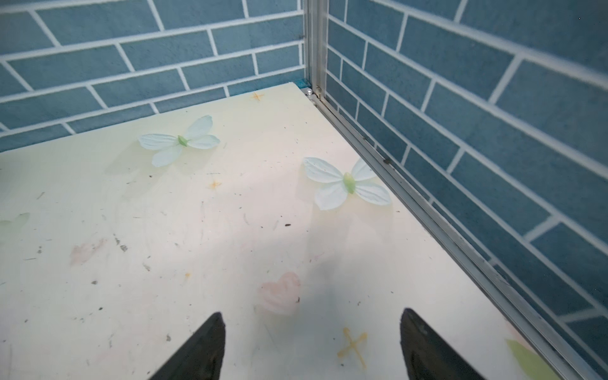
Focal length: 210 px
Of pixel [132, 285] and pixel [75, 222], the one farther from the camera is pixel [75, 222].
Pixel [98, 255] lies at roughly two hundred eleven millimetres from the camera.
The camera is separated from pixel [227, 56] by three hundred sixty-three millimetres.
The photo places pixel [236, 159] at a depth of two hundred ninety-six millimetres.
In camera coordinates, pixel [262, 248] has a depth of two hundred fourteen millimetres.
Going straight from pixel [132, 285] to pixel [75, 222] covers one hundred eighteen millimetres.
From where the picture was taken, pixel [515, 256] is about two hundred twenty-one millimetres away.
